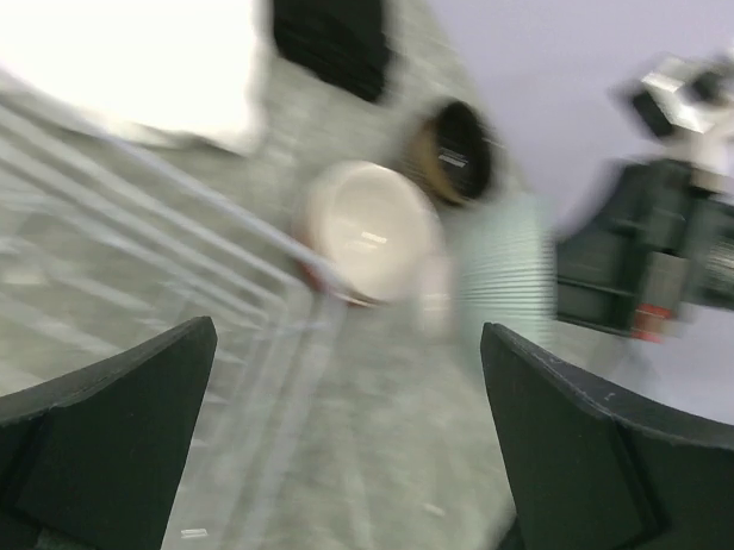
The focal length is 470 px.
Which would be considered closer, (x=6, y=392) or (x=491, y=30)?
(x=6, y=392)

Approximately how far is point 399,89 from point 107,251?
1.296 ft

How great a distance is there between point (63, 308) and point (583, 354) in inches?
24.27

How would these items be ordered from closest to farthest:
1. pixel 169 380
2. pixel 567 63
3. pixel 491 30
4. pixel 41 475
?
pixel 41 475 < pixel 169 380 < pixel 567 63 < pixel 491 30

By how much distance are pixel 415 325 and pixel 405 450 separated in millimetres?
123

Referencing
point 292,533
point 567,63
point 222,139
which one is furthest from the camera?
point 567,63

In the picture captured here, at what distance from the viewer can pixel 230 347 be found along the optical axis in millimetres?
366

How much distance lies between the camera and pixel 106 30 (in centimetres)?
34.2

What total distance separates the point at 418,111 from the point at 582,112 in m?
0.224

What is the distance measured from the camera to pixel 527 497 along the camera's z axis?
106 mm

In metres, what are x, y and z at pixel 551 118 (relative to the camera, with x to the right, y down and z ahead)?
(0.256, -0.218, 0.646)

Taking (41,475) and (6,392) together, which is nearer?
(41,475)

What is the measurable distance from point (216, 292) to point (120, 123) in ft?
0.477

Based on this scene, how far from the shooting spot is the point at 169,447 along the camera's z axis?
118 mm

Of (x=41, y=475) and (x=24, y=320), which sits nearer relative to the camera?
(x=41, y=475)

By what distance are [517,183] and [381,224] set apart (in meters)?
0.335

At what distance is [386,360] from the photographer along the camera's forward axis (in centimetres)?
45.0

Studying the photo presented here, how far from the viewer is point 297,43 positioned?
1.537 ft

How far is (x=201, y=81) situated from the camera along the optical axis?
0.377 m

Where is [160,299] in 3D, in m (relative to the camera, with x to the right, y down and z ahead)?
(-0.154, 0.018, 0.345)

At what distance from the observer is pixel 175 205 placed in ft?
1.220

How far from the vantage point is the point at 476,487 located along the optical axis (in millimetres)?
470

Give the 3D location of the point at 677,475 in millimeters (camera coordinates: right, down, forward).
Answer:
(37, 24, 55)
